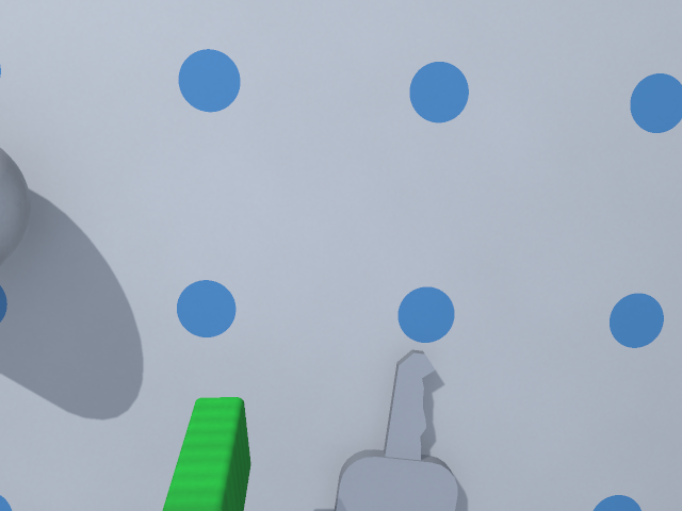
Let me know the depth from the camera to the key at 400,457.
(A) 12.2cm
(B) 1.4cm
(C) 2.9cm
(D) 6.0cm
A
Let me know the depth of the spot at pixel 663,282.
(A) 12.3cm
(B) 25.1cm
A
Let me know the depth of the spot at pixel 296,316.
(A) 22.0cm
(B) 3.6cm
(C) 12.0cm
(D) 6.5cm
C
